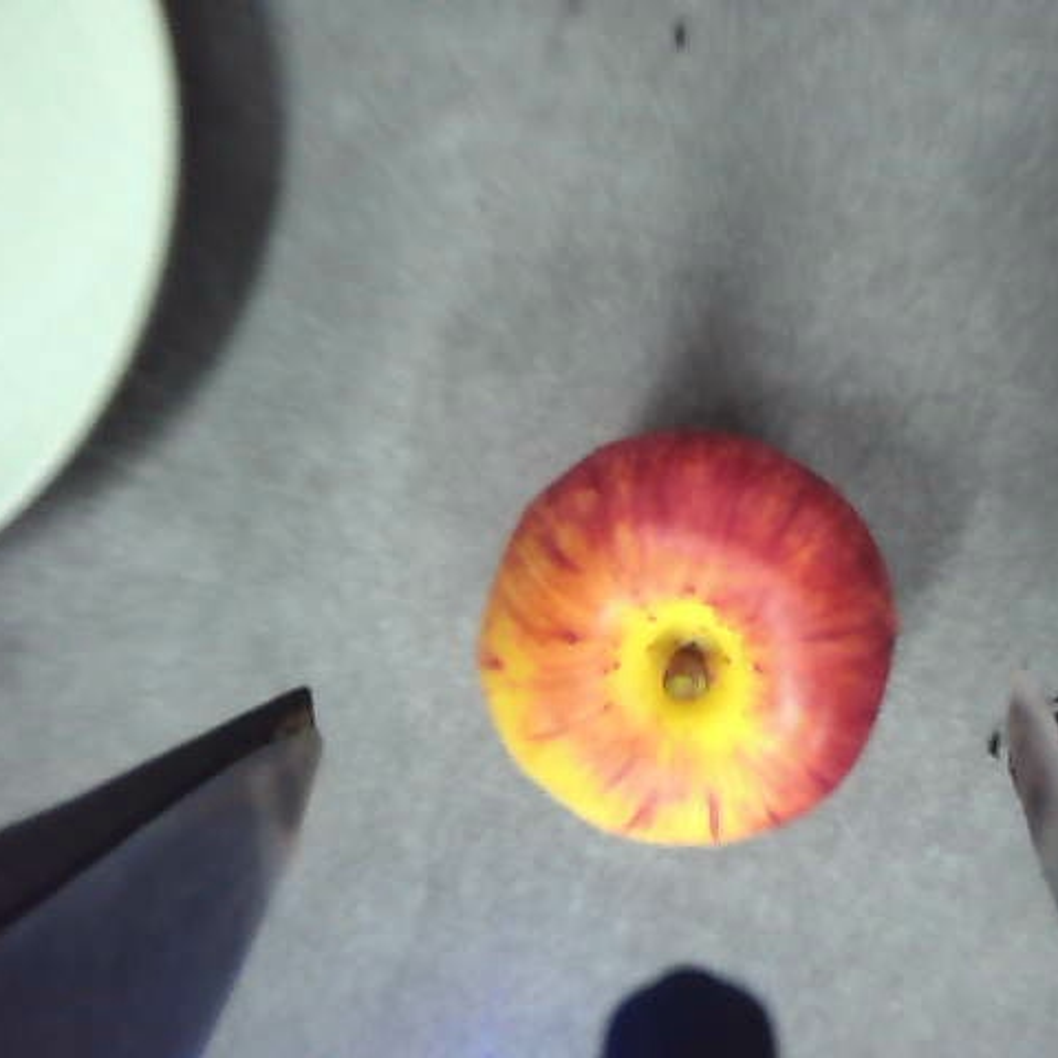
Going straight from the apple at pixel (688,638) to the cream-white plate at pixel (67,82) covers 19 centimetres.
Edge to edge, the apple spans 7 centimetres.
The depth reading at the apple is 16 centimetres.
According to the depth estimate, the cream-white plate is 22 centimetres from the camera.
